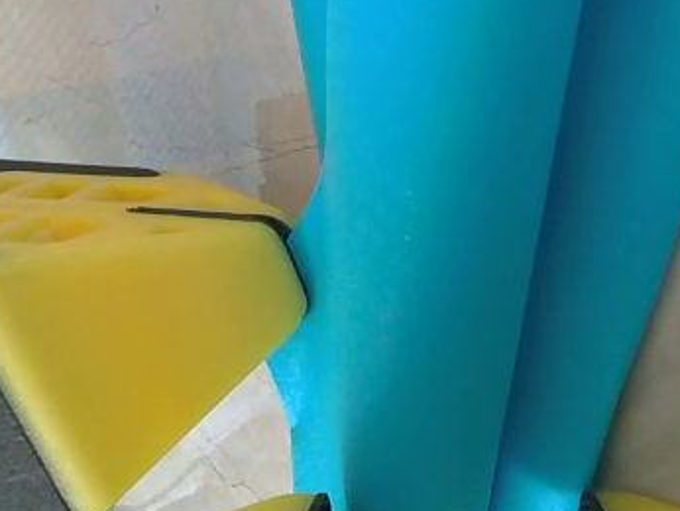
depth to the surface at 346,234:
73 mm
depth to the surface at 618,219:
68 mm
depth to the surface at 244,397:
181 mm
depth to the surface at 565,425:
81 mm
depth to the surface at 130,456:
99 mm
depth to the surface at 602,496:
83 mm
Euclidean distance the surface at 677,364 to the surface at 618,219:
18 mm
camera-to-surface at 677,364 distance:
75 mm
